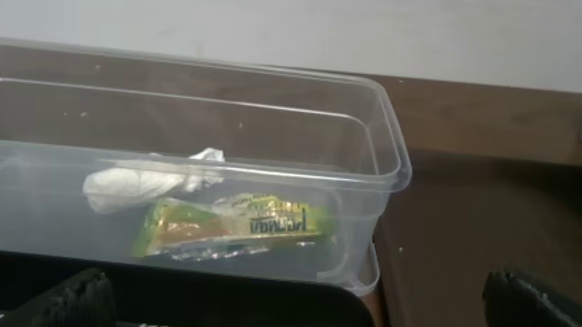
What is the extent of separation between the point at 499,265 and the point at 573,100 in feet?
1.386

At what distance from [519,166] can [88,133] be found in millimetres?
417

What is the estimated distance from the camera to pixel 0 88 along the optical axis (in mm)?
338

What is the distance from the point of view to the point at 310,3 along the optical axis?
553mm

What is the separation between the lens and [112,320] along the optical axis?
0.336 feet

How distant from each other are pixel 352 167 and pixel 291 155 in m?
0.057

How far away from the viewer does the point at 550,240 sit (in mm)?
364

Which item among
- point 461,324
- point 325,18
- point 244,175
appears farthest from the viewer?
point 325,18

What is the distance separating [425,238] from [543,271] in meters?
0.091

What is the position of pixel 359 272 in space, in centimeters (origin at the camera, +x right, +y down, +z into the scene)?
(4.7, 7.5, 30.6)

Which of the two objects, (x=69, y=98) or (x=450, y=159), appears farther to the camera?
(x=450, y=159)

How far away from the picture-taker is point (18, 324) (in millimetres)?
72

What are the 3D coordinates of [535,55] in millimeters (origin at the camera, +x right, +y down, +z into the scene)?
(351, -155, 610)

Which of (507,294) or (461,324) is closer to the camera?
(507,294)

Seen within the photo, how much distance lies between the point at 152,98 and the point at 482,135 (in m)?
0.370

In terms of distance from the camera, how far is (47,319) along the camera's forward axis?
77 millimetres

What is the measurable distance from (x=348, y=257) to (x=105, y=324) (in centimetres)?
21.0

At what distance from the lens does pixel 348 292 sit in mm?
249

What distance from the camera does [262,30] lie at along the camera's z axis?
0.570 metres

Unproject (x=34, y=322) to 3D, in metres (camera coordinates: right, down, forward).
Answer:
(-0.042, 0.026, 0.074)

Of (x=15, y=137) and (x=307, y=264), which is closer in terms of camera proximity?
(x=307, y=264)

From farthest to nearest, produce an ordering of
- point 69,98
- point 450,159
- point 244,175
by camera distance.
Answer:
point 450,159
point 69,98
point 244,175

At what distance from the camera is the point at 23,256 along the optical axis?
245 mm
